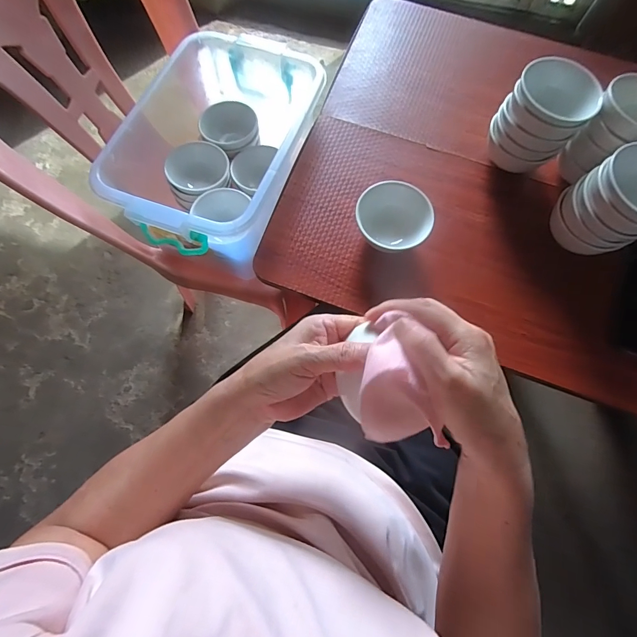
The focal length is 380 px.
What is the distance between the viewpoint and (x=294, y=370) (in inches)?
10.80

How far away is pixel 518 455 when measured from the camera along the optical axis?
0.840 feet

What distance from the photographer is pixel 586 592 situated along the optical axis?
867 millimetres

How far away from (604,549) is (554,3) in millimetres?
1513

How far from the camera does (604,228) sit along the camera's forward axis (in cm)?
44.8

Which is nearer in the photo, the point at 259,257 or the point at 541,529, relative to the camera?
the point at 259,257

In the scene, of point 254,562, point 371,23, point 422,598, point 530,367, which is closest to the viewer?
point 254,562

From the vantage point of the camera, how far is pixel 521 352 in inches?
19.28

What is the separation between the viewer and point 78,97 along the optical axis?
51.8 cm

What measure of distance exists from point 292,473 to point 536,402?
2.889 ft

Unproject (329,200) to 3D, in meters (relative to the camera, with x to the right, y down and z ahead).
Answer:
(0.015, -0.171, 0.538)

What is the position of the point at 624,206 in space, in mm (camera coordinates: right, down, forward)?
(332, -122, 411)

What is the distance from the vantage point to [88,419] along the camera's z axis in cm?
93.3

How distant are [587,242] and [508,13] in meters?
1.142

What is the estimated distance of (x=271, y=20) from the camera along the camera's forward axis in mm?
1303

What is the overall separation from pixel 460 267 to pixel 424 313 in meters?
0.280

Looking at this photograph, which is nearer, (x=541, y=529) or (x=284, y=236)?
(x=284, y=236)

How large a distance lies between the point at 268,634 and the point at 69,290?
3.631ft

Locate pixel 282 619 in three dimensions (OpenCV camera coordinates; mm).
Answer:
(-21, 176, 223)

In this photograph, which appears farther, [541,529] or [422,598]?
[541,529]

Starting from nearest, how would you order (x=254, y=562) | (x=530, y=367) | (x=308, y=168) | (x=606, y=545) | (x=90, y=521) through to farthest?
1. (x=254, y=562)
2. (x=90, y=521)
3. (x=530, y=367)
4. (x=308, y=168)
5. (x=606, y=545)

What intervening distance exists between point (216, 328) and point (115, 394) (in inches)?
11.74

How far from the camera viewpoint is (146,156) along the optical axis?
59.6 centimetres
